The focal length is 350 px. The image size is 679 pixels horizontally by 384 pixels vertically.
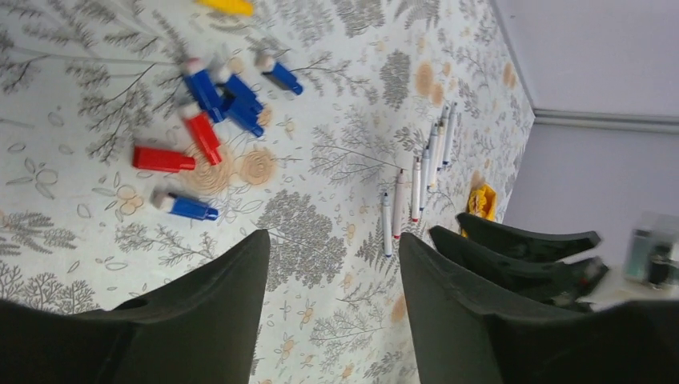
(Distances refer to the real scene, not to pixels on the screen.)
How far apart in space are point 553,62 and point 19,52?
75.8cm

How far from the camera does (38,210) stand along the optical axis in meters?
0.172

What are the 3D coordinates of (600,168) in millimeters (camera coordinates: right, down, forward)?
(573, -61, 751)

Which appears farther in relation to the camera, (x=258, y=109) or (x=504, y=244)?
(x=504, y=244)

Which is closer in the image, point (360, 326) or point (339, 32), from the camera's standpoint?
point (339, 32)

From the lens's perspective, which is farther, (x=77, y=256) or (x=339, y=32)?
(x=339, y=32)

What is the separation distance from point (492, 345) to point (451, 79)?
0.459m

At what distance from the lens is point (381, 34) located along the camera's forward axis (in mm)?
337

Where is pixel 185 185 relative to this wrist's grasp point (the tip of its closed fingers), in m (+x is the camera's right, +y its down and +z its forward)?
(-0.100, -0.026, 0.076)

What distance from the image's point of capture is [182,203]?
0.705 feet

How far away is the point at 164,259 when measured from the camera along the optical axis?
0.226 metres

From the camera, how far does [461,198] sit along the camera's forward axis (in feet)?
1.897

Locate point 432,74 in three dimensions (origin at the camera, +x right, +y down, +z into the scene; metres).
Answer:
(0.113, -0.151, 0.425)

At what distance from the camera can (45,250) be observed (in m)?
0.178

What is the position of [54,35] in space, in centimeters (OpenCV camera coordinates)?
(-13.7, -7.6, 16.2)

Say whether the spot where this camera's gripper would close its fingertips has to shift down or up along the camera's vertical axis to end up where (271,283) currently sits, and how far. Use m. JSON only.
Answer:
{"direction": "down", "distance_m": 0.058}

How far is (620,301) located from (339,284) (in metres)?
0.242

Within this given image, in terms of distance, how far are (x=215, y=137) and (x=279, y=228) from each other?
10.2cm

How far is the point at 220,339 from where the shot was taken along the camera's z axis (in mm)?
86

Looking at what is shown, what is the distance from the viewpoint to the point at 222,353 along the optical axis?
0.088 metres

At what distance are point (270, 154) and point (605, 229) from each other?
76.6cm

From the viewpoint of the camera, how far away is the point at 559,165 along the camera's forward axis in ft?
2.636

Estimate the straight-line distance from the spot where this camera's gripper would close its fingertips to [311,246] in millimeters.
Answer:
184

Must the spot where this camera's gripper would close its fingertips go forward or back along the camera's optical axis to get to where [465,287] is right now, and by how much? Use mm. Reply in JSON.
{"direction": "back", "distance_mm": 64}

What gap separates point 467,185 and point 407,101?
0.250m

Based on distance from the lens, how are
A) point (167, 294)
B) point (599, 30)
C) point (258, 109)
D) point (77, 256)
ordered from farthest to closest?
point (599, 30) > point (258, 109) > point (77, 256) > point (167, 294)

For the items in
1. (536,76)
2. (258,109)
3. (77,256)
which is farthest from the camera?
(536,76)
